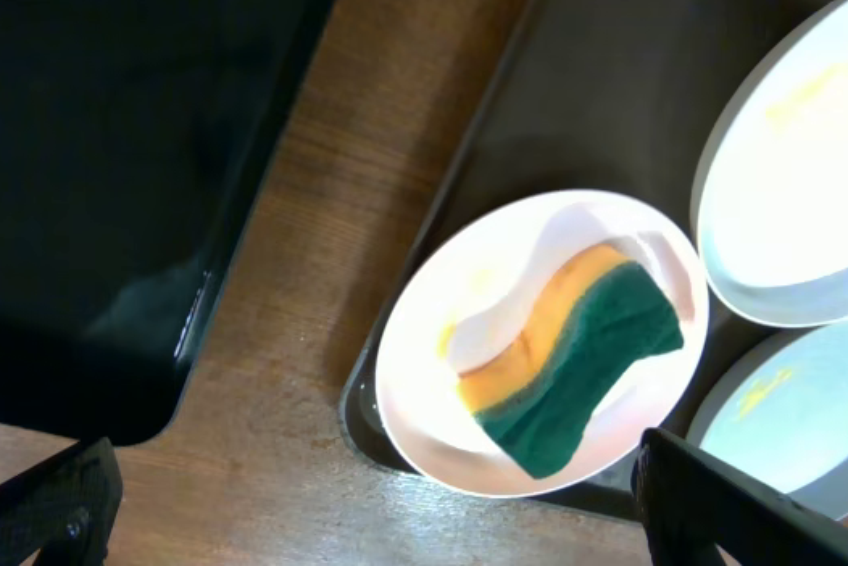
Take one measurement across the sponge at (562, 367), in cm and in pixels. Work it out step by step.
True size ≈ 11.2 cm
Endpoints: (494, 438), (650, 277)
Size in pixels = sqrt((650 - 494)^2 + (438 - 277)^2) = 224 px
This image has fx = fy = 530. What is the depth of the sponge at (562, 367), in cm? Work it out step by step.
Depth = focal length * true size / size in pixels = 530 * 11.2 / 224 = 26.5 cm
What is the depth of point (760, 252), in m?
0.30
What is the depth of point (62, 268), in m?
0.23
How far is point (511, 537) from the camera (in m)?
0.36
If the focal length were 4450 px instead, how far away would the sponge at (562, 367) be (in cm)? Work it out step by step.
Depth = focal length * true size / size in pixels = 4450 * 11.2 / 224 = 222.5 cm
